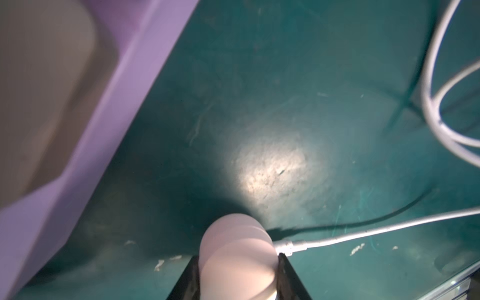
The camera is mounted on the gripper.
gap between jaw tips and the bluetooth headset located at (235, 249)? ~24 millimetres
